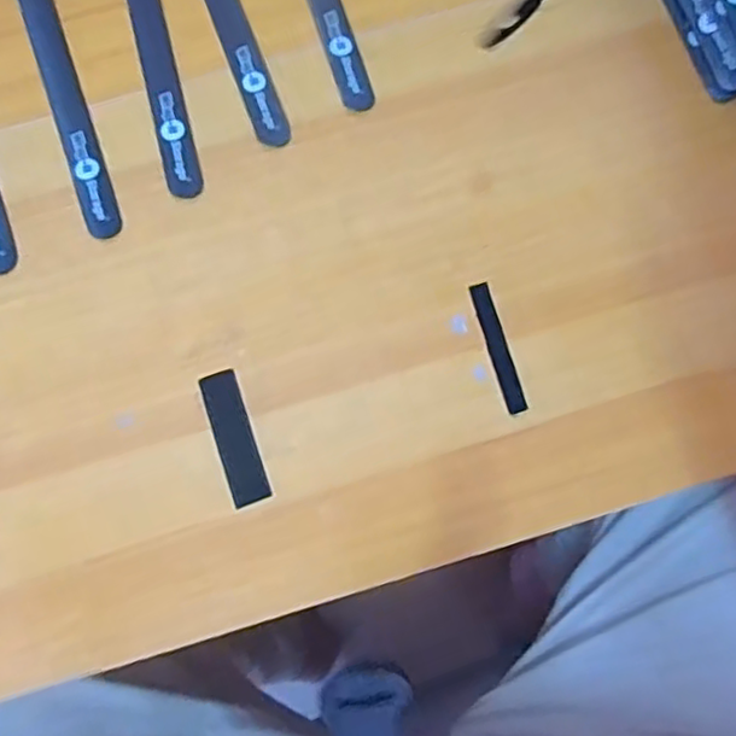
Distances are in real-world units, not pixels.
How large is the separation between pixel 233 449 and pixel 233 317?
7.0cm

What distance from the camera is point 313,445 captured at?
0.39 metres

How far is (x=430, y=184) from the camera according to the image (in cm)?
41.7

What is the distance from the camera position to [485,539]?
382mm

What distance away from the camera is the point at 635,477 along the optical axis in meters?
0.39

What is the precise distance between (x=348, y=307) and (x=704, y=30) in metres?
0.25

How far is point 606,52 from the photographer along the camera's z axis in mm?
430

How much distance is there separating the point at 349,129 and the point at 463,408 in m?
0.17

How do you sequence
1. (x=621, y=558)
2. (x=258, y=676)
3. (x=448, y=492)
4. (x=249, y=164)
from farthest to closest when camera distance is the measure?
(x=258, y=676), (x=621, y=558), (x=249, y=164), (x=448, y=492)

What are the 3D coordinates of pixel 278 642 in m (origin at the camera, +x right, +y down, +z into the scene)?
(-0.083, 0.248, 0.696)

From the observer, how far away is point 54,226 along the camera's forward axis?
41.4cm

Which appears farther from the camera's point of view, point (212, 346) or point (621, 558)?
point (621, 558)

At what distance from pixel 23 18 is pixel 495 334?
13.24 inches

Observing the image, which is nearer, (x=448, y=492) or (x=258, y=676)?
(x=448, y=492)

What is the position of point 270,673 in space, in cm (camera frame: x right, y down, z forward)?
(-8.7, 27.0, 67.8)

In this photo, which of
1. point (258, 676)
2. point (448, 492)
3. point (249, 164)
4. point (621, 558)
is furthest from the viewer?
point (258, 676)

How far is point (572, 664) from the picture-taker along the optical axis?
473 mm

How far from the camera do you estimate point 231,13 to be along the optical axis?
44.6 cm

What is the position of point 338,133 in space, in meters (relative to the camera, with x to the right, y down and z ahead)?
(-0.017, -0.134, 0.429)

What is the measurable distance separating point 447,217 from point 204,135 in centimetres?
14.5

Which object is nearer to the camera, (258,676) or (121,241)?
(121,241)

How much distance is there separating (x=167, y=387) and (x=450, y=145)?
20.2 cm

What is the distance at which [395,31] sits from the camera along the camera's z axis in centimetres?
43.8
